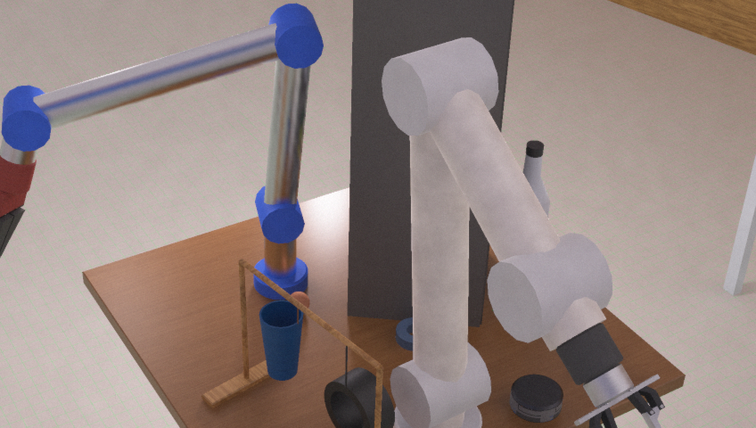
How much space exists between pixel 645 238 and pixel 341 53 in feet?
5.058

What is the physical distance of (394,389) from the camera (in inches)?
74.28

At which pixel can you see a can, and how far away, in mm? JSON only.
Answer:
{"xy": [536, 398], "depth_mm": 1960}

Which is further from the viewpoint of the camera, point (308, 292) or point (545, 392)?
point (308, 292)

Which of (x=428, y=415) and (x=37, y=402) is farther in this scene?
(x=37, y=402)

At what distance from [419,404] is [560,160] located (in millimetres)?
2451

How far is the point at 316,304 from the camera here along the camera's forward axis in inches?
86.35

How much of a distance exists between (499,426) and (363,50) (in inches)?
25.11

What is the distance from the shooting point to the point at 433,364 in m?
1.811

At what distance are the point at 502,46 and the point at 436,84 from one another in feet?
1.017

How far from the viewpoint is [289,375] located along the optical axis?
6.147 ft

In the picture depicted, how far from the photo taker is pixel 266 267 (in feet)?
7.216

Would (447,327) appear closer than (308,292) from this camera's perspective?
Yes

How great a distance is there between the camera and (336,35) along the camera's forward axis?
489.4 cm

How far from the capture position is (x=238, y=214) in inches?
151.58

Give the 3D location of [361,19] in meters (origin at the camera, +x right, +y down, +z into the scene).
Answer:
(-0.025, -0.294, 1.835)

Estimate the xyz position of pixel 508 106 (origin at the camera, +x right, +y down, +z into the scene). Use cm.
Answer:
(47.9, -39.4, 446.2)

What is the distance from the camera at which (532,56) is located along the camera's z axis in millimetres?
4792
